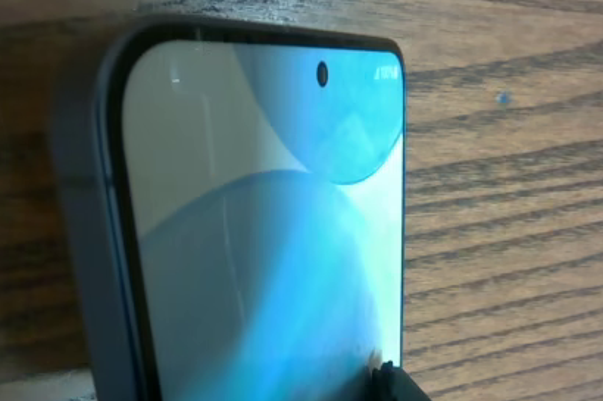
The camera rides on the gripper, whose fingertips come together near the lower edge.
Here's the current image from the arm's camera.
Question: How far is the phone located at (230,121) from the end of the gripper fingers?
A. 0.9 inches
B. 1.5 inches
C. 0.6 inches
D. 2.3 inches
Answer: D

